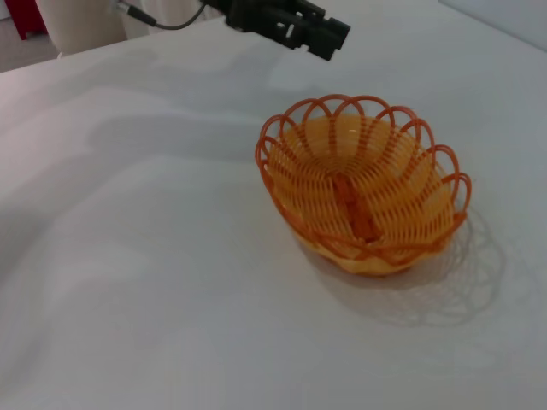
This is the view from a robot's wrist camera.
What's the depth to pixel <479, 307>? 29.3 centimeters
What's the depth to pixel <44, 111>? 55.8 centimeters
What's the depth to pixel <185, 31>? 69.4 centimeters
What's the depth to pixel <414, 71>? 52.6 centimeters
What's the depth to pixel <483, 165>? 39.3 centimeters
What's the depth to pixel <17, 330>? 32.2 centimeters
